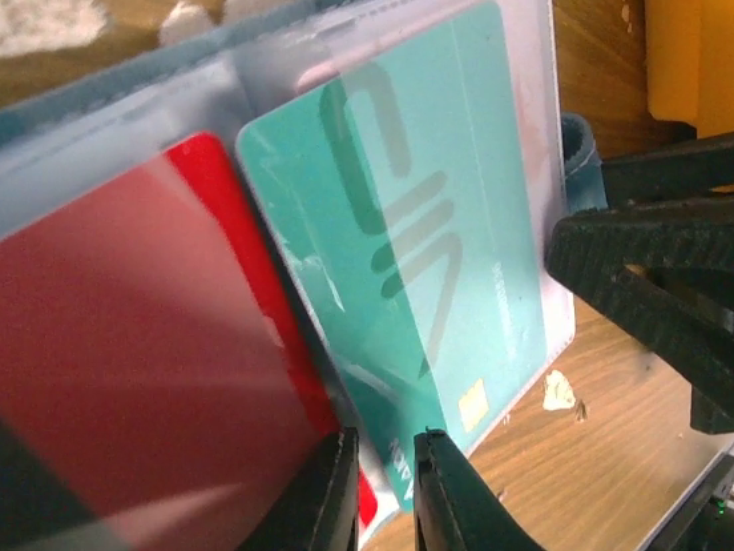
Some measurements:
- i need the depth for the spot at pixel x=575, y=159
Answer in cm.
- 11.8 cm.
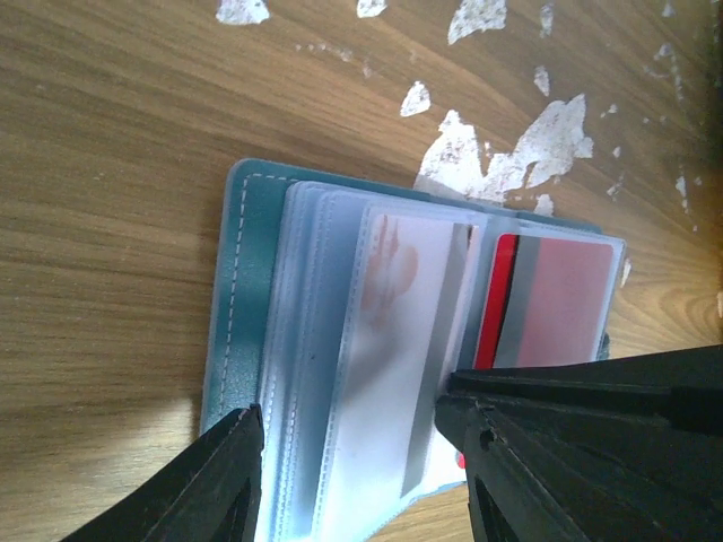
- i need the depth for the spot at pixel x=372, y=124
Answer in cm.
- 11.8 cm.
